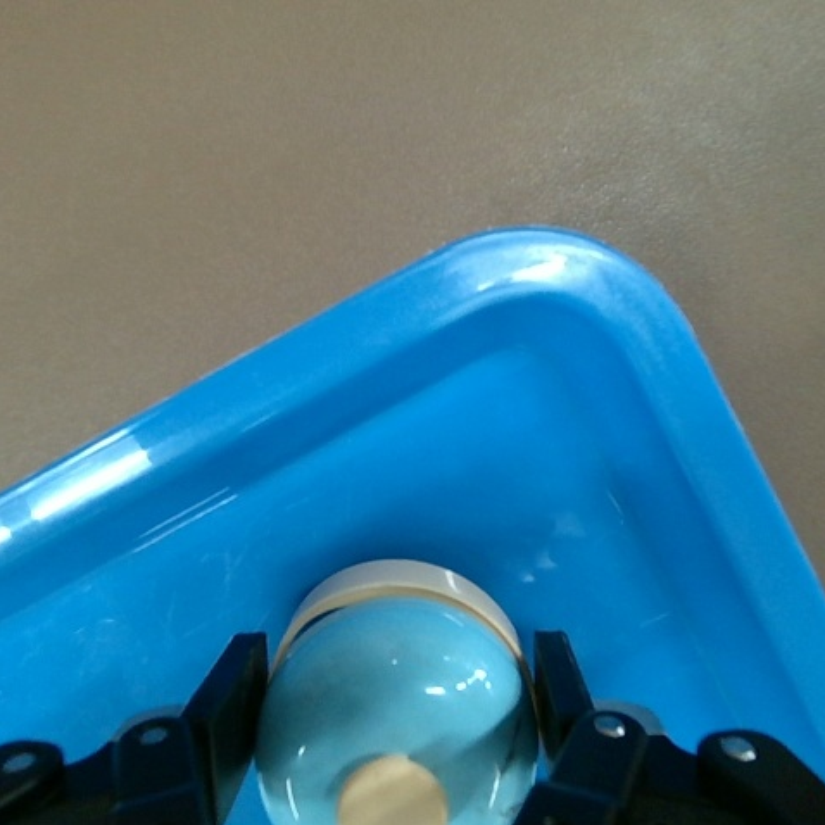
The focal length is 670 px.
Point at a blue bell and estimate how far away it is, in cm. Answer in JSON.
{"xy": [396, 692], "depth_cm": 12.2}
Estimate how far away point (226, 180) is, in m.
0.161
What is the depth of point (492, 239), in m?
0.130
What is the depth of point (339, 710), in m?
0.122
